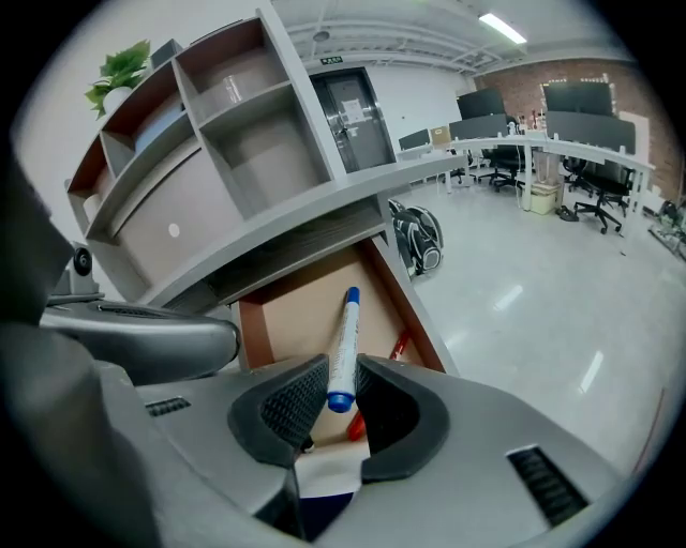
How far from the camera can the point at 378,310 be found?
199 millimetres

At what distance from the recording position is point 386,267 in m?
0.170

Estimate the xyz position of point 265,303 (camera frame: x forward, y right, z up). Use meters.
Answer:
(0.221, -0.113, -0.043)

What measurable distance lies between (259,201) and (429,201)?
229.0 cm

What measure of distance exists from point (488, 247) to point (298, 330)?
137.5 cm

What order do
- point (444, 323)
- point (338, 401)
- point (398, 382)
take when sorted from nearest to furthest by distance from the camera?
1. point (398, 382)
2. point (338, 401)
3. point (444, 323)

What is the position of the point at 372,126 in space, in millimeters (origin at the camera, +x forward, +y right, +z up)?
(2339, 544, 2715)

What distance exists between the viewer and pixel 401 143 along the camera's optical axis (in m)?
2.325

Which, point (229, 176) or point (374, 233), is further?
point (229, 176)

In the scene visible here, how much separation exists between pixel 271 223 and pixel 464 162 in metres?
0.174

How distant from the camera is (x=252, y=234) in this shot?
98 millimetres

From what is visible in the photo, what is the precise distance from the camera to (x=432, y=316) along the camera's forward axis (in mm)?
749

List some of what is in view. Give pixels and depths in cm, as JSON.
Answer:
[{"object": "open drawer", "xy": [280, 321], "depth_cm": 20.7}, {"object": "red pen", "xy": [399, 347], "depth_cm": 17.3}]

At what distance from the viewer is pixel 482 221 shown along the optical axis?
121.9 cm

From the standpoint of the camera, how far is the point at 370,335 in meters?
0.189

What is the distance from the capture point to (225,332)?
0.068m

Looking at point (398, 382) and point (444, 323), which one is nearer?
point (398, 382)

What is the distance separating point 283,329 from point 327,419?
0.122 metres
